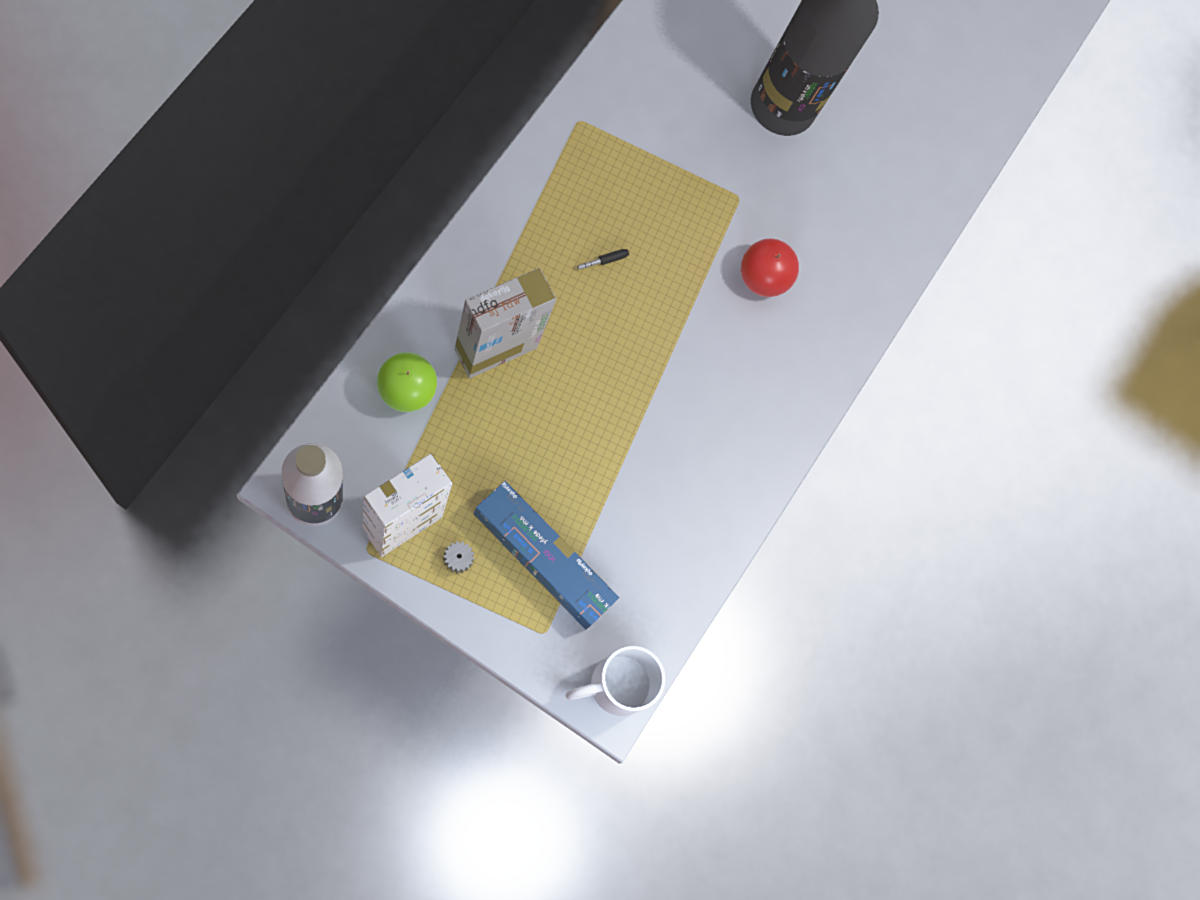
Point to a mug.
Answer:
[625, 682]

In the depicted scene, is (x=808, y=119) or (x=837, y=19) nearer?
(x=837, y=19)

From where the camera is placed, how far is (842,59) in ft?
5.580

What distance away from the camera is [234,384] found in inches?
100.85

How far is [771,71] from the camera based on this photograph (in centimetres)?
179.6

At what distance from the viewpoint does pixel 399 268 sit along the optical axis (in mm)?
2662

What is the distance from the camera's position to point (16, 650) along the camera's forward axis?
2397 millimetres

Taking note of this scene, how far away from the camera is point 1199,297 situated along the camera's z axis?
114.79 inches

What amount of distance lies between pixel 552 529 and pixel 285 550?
3.179ft

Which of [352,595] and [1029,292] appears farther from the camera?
[1029,292]

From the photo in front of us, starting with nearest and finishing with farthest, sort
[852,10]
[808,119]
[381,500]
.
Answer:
1. [381,500]
2. [852,10]
3. [808,119]

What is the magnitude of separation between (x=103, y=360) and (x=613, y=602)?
77.2 centimetres

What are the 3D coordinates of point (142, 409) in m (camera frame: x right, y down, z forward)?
(-0.684, -0.061, 2.214)

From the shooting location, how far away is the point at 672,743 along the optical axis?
8.306 feet

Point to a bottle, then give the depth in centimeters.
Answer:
(313, 484), 152.1 centimeters

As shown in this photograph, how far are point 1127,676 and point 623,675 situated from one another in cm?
139.1

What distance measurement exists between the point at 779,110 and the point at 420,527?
0.682 meters

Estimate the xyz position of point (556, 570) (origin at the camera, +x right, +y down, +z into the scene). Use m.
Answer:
(-0.049, 0.135, 1.657)

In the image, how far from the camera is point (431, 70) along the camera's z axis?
2484 mm
